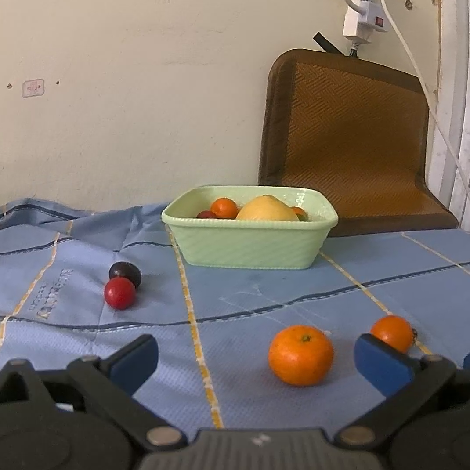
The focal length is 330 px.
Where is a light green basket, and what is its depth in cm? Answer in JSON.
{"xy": [248, 244], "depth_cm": 30.0}
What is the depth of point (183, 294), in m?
0.266
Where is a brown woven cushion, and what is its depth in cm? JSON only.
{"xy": [346, 123], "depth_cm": 49.6}
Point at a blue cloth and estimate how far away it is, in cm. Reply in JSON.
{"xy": [27, 292], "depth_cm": 24.9}
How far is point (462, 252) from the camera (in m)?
0.391
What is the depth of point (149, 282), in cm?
28.2
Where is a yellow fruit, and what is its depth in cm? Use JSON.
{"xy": [265, 206], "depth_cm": 30.9}
